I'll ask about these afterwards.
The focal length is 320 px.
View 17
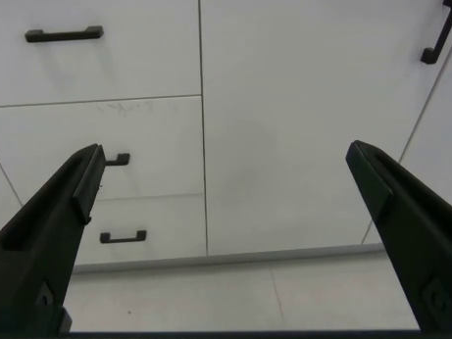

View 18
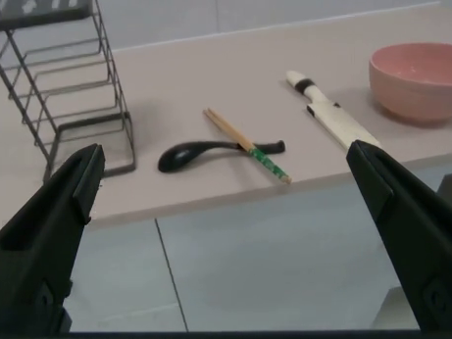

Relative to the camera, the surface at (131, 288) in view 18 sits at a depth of 461 mm.
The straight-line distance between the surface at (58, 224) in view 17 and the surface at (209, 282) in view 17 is 796 mm.
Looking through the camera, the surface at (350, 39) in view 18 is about 748 mm away.
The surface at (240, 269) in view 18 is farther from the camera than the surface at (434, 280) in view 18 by 399 mm.
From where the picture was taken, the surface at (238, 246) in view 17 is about 763 mm away.
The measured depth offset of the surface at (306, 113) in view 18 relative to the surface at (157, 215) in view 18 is 138 mm.
